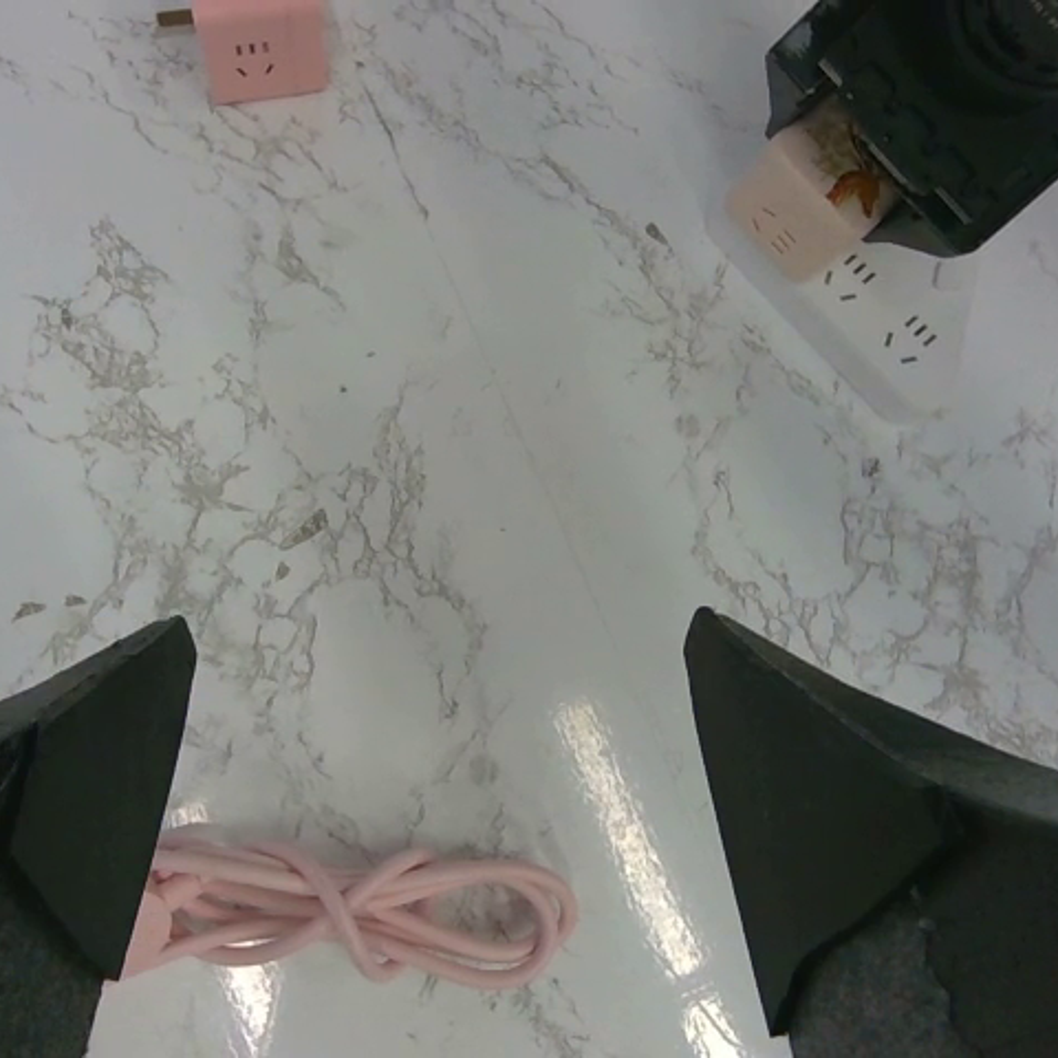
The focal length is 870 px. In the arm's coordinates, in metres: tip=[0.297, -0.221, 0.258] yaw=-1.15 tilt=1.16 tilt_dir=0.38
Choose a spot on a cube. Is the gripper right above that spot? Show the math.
Cube: at (803, 206)
Spot straight below the gripper: (395, 724)
Offset right in the image ≈ 0.171 m
Offset up in the image ≈ 0.213 m
Image right, in the arm's axes = (cos(yaw), sin(yaw)) = (cos(-1.15), sin(-1.15)) = (0.408, -0.913)
Image up, in the arm's axes = (-sin(yaw), cos(yaw)) = (0.913, 0.408)
Move = offset right · image right + offset up · image up = 0.171 · (0.408, -0.913) + 0.213 · (0.913, 0.408) = (0.264, -0.069) m
New position = tip + move = (0.297, -0.221) + (0.264, -0.069) = (0.561, -0.290) m
Length of the move = √(0.264² + (-0.069)²) = 0.273 m
Lined up (within 0.02 m)? 0.273 ≥ 0.02, so no
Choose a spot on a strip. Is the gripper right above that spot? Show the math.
Strip: at (893, 327)
Spot straight below the gripper: (395, 724)
Offset right in the image ≈ 0.237 m
Offset up in the image ≈ 0.184 m
Image right, in the arm's axes = (cos(yaw), sin(yaw)) = (cos(-1.15), sin(-1.15)) = (0.408, -0.913)
Image up, in the arm's axes = (-sin(yaw), cos(yaw)) = (0.913, 0.408)
Move = offset right · image right + offset up · image up = 0.237 · (0.408, -0.913) + 0.184 · (0.913, 0.408) = (0.265, -0.141) m
New position = tip + move = (0.297, -0.221) + (0.265, -0.141) = (0.562, -0.362) m
Length of the move = √(0.265² + (-0.141)²) = 0.300 m
Lined up (within 0.02 m)? 0.300 ≥ 0.02, so no
